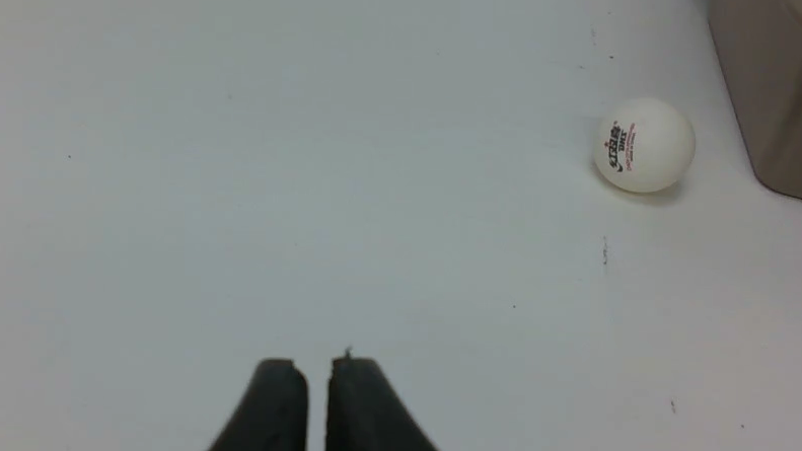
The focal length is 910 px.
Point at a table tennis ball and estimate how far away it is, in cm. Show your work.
Location: (647, 134)
Opposite edges: (632, 192), (657, 100)
Size in the image = √((657 − 632)² + (192 − 100)²) = 95 px
Actual size ≈ 3.9 cm
Depth = focal length × actual size / size in the image = 910 × 3.9 / 95 = 37.4 cm
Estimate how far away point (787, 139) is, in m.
0.39
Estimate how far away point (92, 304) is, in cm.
29.3
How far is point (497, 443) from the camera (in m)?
0.28
